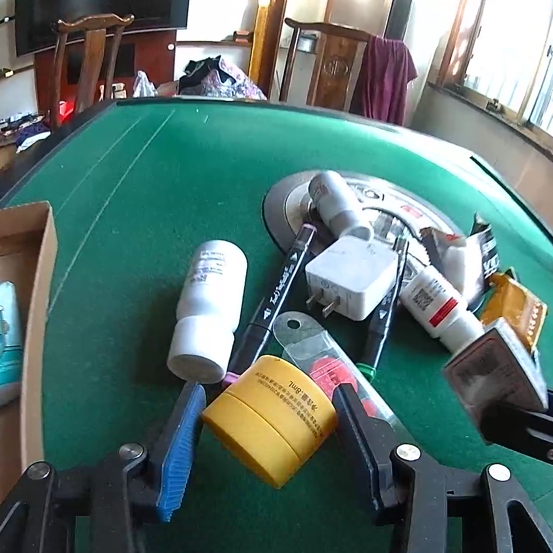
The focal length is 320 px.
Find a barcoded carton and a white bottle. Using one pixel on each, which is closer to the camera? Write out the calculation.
Barcoded carton: at (493, 370), depth ≈ 11.1 cm
White bottle: at (208, 309), depth ≈ 15.7 cm
Depths: 11.1 < 15.7
Closer: barcoded carton
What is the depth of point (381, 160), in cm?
42.2
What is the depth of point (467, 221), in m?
0.344
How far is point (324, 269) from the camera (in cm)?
19.7
